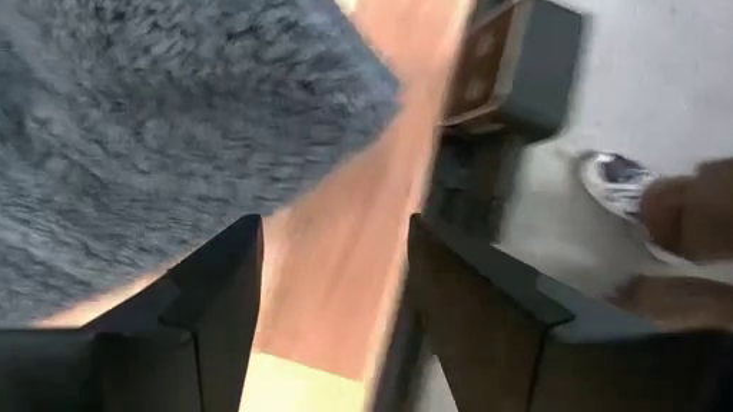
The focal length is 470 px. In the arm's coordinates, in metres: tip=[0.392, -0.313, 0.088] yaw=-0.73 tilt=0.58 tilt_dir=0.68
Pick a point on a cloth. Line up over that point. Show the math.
Cloth: at (70, 153)
Where the gripper would land: (307, 250)
Gap right in the picture ~ -0.078 m
Gap up in the picture ~ 0.029 m
Picture right, in the arm's axes = (cos(yaw), sin(yaw)) = (cos(-0.73), sin(-0.73)) = (0.745, -0.667)
Picture up, in the arm's axes = (-sin(yaw), cos(yaw)) = (0.667, 0.745)
Move = gap right * picture right + gap up * picture up = -0.078 * (0.745, -0.667) + 0.029 * (0.667, 0.745) = (-0.039, 0.074) m
New position = tip + move = (0.392, -0.313) + (-0.039, 0.074) = (0.353, -0.239) m
Length of the move = sqrt((-0.039)**2 + 0.074**2) = 0.084 m
Already lined up (within 0.02 m)? 0.084 >= 0.02, so no
